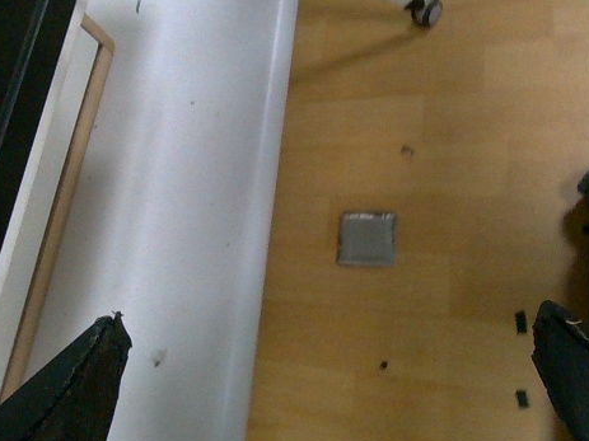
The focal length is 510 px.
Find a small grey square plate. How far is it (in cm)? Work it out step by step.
Location: (368, 231)
Endpoints: (339, 237), (394, 240)
Size in pixels = √((394 - 339)² + (240 - 237)²) = 55 px
Real size ≈ 11.3 cm
Depth = focal length × real size / size in pixels = 510 × 11.3 / 55 = 104.8 cm
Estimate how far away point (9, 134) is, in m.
0.179
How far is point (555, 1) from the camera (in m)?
1.108
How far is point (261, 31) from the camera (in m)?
0.363
